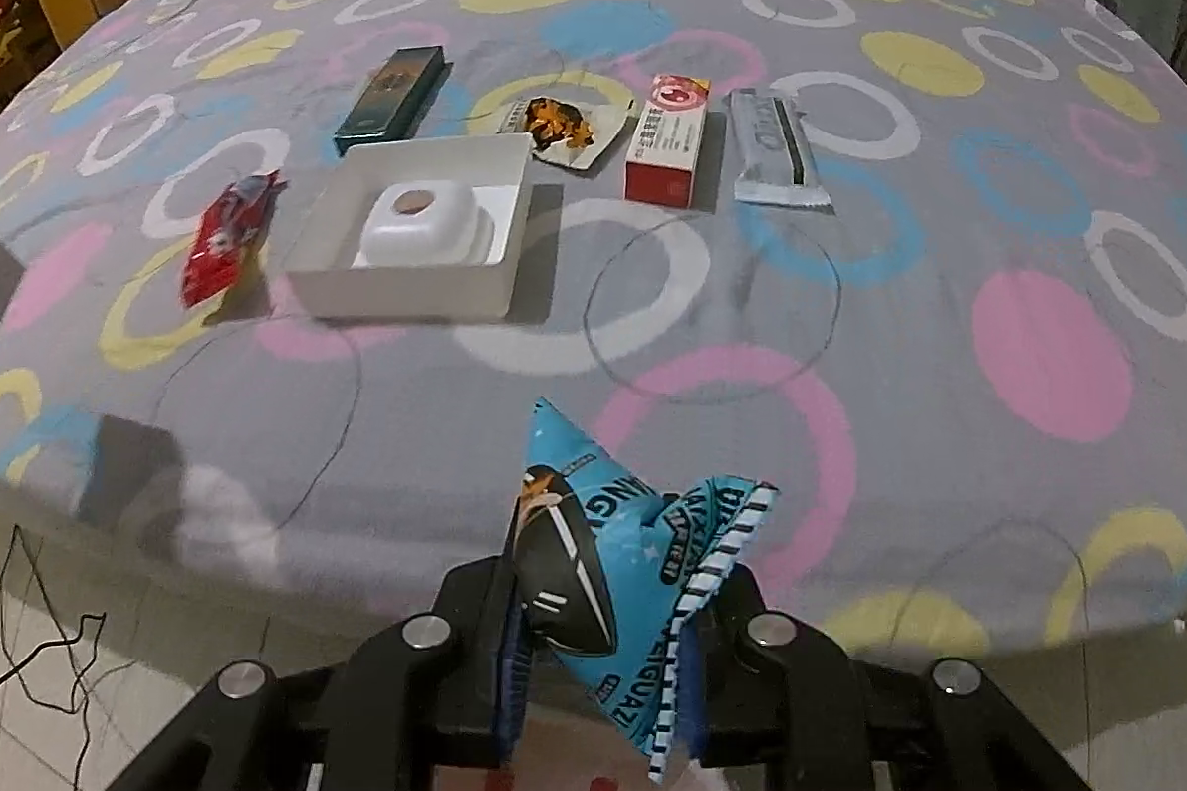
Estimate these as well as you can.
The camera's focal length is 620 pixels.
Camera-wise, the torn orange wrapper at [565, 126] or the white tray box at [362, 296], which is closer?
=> The white tray box.
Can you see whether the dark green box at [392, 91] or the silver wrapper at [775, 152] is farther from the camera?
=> The dark green box.
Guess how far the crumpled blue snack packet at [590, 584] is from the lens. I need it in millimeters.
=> 86 millimeters.
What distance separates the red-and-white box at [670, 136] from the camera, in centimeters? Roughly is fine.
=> 29 centimeters.
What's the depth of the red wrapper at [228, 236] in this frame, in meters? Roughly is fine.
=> 0.25 meters.
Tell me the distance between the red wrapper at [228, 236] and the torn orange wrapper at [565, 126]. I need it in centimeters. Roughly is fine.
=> 19 centimeters.
